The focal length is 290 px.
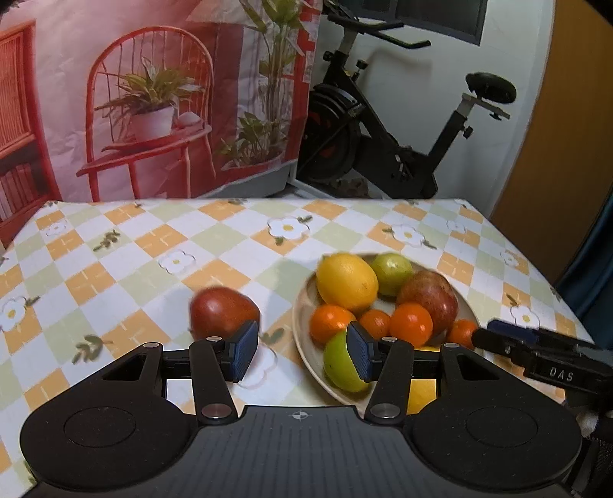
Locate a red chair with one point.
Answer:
(170, 141)

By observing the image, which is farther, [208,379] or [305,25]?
[305,25]

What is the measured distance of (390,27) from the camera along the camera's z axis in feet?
2.266

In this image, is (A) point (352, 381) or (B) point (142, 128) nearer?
(A) point (352, 381)

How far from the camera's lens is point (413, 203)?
1.659 ft

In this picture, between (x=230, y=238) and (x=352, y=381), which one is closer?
(x=352, y=381)

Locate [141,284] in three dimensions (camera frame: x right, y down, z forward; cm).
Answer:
(-17.5, 2.7, 28.0)

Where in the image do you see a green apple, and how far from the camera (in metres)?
[341,364], 0.200 metres

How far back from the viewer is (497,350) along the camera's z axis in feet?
0.632

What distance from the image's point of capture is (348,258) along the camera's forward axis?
0.859 feet

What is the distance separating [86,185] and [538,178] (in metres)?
1.235

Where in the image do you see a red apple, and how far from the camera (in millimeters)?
(431,300), 231 millimeters

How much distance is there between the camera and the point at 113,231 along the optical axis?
34.2cm

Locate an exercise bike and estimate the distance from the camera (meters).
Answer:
[387,138], 0.920 meters

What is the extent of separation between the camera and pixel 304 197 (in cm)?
138.5

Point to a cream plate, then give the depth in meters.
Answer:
(303, 325), 0.253 meters

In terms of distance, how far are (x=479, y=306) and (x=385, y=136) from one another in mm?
790

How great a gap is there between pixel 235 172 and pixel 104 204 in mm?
696

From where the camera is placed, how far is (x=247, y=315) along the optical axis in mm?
212

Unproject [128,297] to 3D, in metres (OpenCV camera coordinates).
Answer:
(-0.183, 0.040, 0.264)

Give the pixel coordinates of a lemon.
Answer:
(347, 281)

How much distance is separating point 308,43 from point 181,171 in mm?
734

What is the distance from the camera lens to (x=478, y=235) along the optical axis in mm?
446
